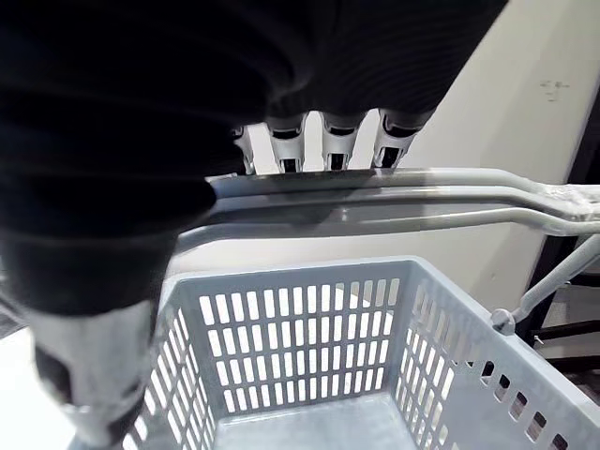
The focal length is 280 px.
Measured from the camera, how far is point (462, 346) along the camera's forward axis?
22.4 cm

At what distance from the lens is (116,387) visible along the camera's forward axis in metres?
0.076

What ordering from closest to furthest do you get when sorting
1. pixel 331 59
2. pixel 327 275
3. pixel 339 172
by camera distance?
pixel 331 59 < pixel 339 172 < pixel 327 275

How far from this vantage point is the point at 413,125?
9.2 centimetres

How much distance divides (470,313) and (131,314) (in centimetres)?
22.9

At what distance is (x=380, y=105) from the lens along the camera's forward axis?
75mm

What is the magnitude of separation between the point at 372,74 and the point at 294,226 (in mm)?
47

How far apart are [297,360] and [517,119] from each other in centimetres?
58.5

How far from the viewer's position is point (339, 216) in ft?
0.313

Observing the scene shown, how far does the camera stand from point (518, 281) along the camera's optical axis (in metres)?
0.705

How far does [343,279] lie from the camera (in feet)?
0.922

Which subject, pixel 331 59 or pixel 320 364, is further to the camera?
pixel 320 364

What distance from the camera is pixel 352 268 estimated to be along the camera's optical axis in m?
0.277

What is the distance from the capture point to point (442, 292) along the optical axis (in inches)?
9.80

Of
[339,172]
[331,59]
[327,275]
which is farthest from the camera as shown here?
[327,275]

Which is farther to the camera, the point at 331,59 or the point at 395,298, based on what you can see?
the point at 395,298

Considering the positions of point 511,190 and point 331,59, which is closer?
point 331,59

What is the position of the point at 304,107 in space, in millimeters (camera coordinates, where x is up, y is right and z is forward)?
(34, 3, 75)

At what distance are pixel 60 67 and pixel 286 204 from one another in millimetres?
60

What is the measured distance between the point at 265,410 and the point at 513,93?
25.70 inches

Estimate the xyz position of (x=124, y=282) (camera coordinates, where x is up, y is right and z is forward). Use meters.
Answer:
(-0.010, -0.037, 0.062)

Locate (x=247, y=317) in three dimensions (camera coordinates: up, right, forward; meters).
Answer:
(-0.082, -0.046, 0.286)

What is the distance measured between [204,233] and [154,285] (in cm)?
2.4
